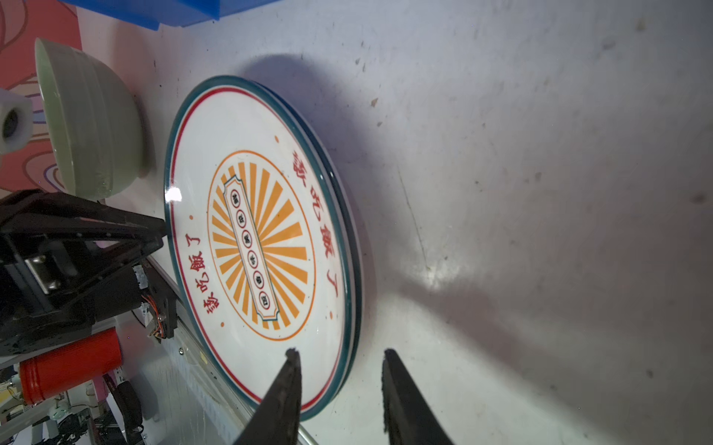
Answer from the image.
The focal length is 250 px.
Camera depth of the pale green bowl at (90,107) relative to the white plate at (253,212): farther.
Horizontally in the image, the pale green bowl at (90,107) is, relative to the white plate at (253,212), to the left.
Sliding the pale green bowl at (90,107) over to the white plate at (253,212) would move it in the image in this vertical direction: down.
